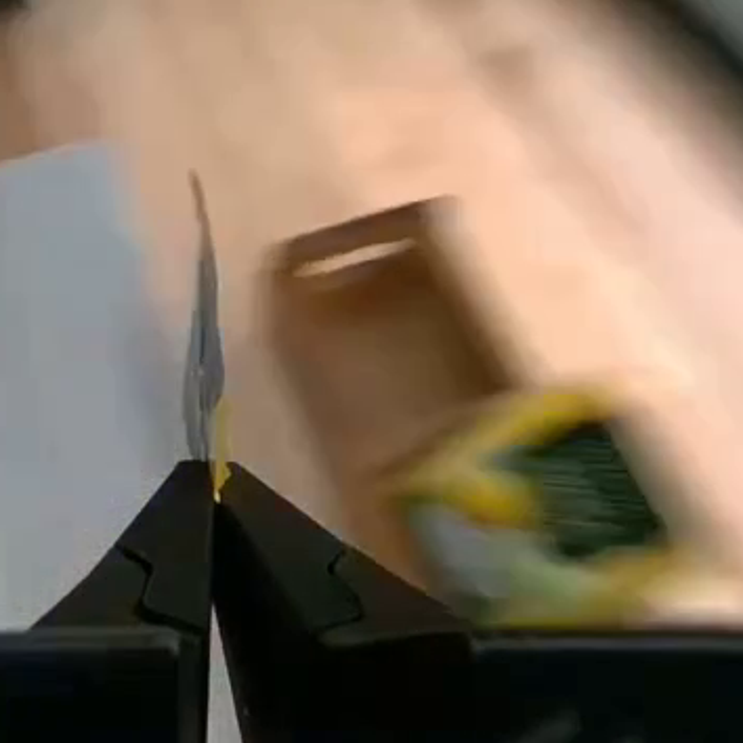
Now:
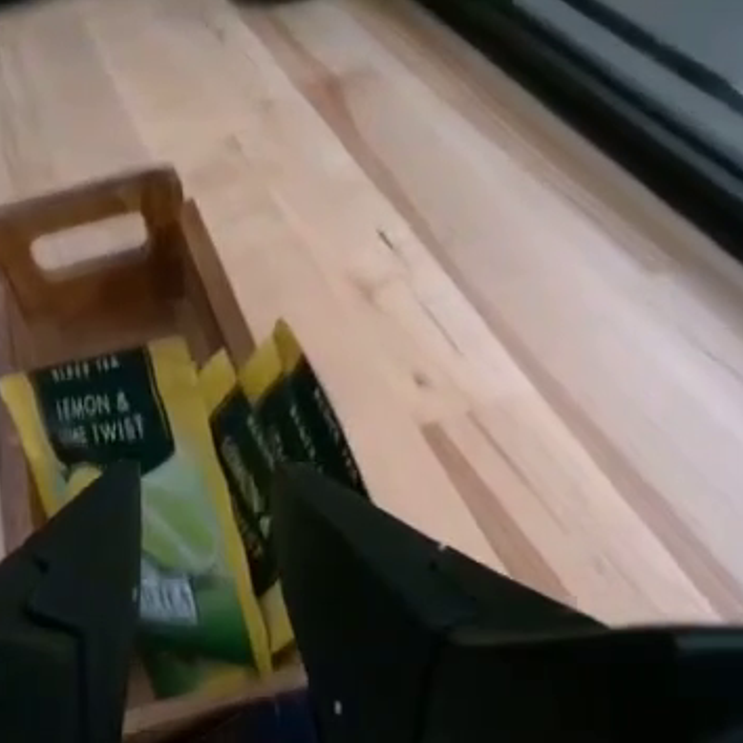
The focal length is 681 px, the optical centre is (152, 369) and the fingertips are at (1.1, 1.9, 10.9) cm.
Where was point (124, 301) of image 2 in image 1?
[369, 299]
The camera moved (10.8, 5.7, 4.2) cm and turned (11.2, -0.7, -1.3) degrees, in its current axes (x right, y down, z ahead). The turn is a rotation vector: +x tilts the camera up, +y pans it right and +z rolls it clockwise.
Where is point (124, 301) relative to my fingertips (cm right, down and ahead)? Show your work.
In image 1: (369, 299)
Lens distortion: small
Without the rotation = (369, 299) rotated by (-11.2, 0.7, 1.3) degrees = (378, 438)
Shift in x = 378 - 124 = 254 px
Pixels from centre = 378 - 152 = 226 px
Depth = (focal length · move right - pixels from centre · move ahead) / shift = (681 · 10.8 - 226 · 4.2) / 254 = (7354.8 - 949.2) / 254 = 6405.6 / 254 = 25.2 cm
Right of the camera = (x - centre x) · depth / focal length = (124 - 152) · 25.2 / 681 = -1.0 cm
Down from the camera = (y - centre y) · depth / focal length = (301 - 369) · 25.2 / 681 = -2.5 cm
Offset = (right, down, depth) - fingertips = (-1.0, -2.5, 25.2) - (1.1, 1.9, 10.9) = (-2.1, -4.4, 14.3) cm
Between the fingers? no
